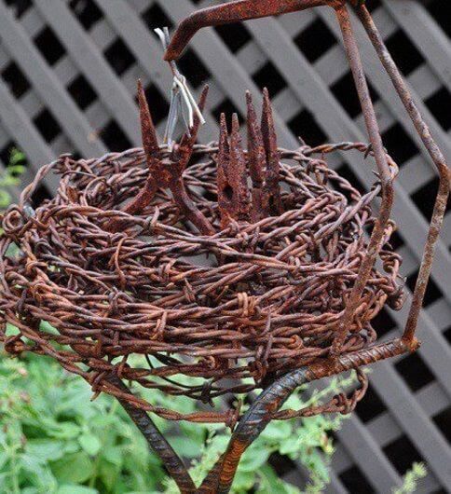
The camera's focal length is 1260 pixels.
width check, the lattice opening at (403, 52) vs 0.085ft: is it wider
Write 1 for yes and 0 for no.
1
If I'm looking through this camera, how far away is the green leaf at (74, 468)?
5.0ft.
Before I pick it up, is the green leaf at (74, 468) wider than 0.2ft? Write 1 for yes and 0 for no.
0
Depth of the lattice opening at (403, 52) from the viewer?
6.4ft.
